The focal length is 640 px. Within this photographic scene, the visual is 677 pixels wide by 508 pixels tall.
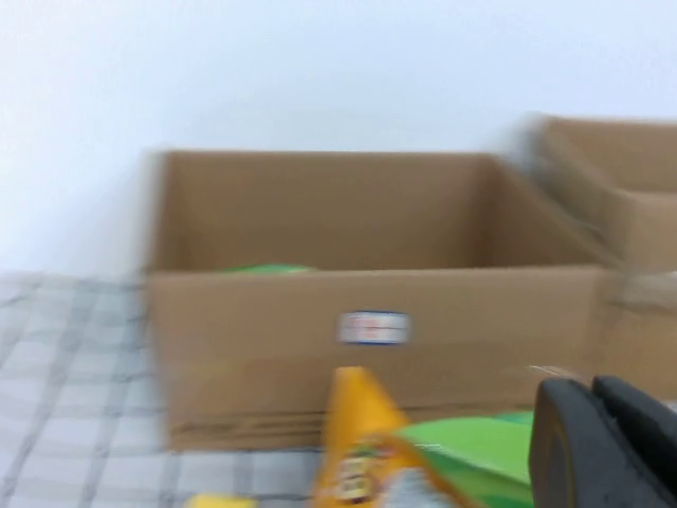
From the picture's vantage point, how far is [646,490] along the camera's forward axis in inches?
2.87

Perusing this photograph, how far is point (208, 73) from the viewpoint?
0.546 m

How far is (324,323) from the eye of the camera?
404 mm

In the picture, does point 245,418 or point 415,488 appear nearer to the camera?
point 415,488

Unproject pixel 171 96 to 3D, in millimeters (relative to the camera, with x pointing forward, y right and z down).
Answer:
(553, -140, -143)

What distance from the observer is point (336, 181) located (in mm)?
582

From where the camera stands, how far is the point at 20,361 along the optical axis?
53.0 centimetres

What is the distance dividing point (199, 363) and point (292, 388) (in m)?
0.066

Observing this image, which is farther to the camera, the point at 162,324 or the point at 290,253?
the point at 290,253

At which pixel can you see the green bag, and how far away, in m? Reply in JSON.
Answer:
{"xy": [475, 456], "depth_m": 0.319}

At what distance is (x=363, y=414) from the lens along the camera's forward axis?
0.366m

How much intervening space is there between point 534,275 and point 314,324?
14.6 cm

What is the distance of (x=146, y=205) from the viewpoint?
60.3cm

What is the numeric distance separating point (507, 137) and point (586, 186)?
13.2 cm

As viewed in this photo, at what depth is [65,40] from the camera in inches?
20.51

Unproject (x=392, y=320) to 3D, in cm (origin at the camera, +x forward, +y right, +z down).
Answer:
(41.1, 3.8, 3.7)

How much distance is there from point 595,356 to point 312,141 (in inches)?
11.96
